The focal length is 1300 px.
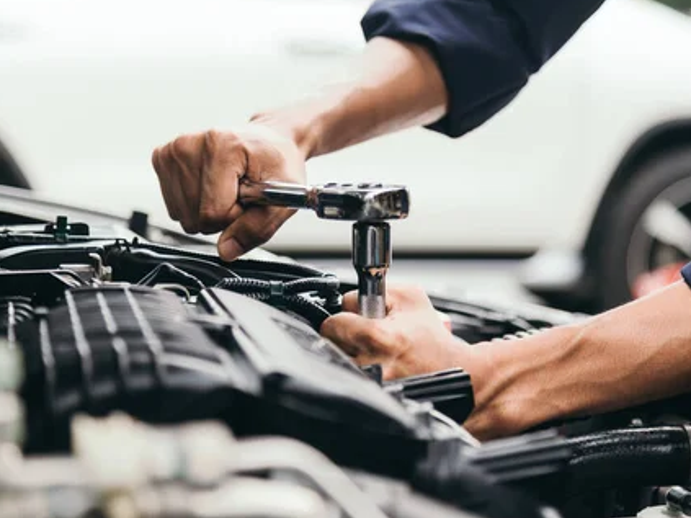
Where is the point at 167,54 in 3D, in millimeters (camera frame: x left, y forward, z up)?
(455, 3320, 522)

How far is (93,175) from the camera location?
331 centimetres

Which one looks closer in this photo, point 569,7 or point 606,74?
point 569,7

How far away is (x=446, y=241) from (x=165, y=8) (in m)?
1.01

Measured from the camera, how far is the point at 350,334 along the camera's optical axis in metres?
1.05

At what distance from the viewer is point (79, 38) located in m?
3.26

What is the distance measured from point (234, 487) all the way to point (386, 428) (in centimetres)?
13

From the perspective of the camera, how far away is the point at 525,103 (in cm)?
358

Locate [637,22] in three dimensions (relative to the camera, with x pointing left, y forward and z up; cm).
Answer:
(-83, 366, 67)

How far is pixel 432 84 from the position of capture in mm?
1562

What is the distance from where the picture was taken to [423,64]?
5.11 feet

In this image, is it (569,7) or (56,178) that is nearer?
(569,7)

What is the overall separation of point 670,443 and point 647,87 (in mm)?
2734

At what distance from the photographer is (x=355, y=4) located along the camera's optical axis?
353 centimetres

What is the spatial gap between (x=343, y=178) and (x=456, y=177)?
33 centimetres

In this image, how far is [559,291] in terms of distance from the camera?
381 cm

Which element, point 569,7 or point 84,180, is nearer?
point 569,7

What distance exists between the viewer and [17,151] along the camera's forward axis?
3227 millimetres

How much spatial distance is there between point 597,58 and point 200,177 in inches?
98.4

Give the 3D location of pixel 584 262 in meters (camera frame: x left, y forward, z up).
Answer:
(-0.69, 3.72, -0.01)

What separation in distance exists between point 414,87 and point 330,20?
199 centimetres
